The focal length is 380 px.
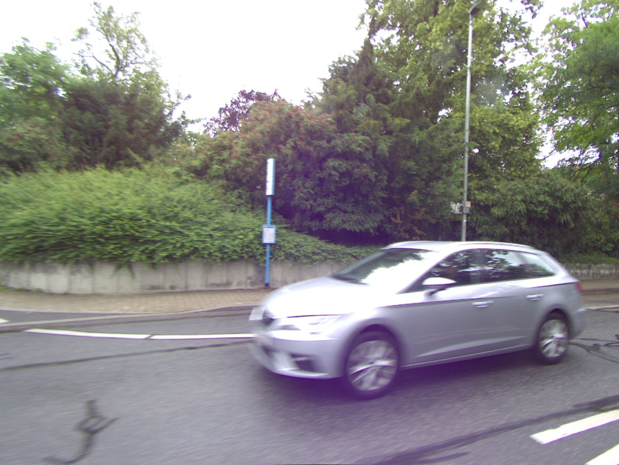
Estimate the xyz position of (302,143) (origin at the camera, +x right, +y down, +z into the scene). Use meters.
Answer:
(-0.18, -2.28, 10.26)

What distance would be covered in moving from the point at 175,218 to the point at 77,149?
5.17 m

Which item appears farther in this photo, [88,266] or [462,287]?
[88,266]

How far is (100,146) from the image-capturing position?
488 inches

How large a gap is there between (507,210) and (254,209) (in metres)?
8.75

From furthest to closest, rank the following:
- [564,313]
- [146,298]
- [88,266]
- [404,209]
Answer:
[404,209]
[88,266]
[146,298]
[564,313]

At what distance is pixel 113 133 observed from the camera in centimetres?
1213

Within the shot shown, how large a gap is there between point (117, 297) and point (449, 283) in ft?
23.0

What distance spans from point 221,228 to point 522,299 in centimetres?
721

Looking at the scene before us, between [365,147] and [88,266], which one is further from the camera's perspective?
[365,147]

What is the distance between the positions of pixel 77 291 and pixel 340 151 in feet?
23.6

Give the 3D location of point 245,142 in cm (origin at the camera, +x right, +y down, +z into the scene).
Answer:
(-172, -234, 1033)

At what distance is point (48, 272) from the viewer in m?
8.71

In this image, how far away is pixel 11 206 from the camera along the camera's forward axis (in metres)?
9.24

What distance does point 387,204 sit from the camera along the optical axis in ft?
41.7

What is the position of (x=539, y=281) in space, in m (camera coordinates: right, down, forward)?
(2.85, 0.58, 4.62)

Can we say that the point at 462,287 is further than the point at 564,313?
No

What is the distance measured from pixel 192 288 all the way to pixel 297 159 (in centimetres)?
431

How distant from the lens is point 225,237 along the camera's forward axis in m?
9.58

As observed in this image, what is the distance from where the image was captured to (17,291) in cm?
837

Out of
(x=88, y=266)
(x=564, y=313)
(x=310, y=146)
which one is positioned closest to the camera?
(x=564, y=313)

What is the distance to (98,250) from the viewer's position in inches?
340

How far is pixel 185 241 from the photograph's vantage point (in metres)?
9.19
